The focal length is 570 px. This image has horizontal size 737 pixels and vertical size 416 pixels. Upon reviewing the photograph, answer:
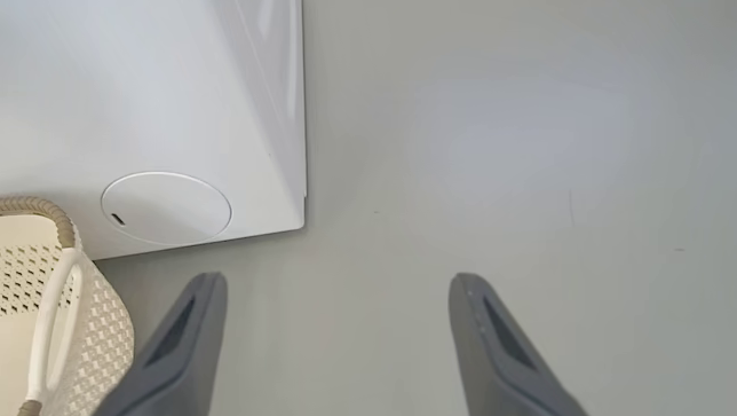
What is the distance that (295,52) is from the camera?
0.555 m

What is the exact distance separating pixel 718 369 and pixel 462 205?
211 mm

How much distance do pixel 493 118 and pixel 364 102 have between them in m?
0.131

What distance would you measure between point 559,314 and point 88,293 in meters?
0.337

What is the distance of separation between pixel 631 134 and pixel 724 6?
8.18 inches

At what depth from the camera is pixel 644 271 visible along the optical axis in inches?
16.98

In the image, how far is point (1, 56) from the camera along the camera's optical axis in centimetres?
31.4

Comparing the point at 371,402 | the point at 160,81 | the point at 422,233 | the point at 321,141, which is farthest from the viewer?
the point at 321,141

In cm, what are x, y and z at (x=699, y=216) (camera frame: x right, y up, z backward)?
(25.7, -0.7, -45.2)

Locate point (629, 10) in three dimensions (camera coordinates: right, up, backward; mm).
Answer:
(275, 206, -604)

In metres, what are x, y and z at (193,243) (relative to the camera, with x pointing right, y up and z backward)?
(-0.154, -0.033, -0.487)

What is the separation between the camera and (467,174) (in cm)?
50.9

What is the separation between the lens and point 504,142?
52.4 cm

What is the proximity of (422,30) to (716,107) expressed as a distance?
0.975 feet

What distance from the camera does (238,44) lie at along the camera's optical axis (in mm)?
345

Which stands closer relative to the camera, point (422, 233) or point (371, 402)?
point (371, 402)

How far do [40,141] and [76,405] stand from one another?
0.181 metres

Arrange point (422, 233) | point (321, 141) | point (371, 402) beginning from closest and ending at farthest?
point (371, 402)
point (422, 233)
point (321, 141)

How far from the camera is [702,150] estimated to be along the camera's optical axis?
486 millimetres

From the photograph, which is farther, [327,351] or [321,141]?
[321,141]

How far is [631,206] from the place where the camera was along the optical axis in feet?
1.529

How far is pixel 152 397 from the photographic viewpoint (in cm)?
7.2
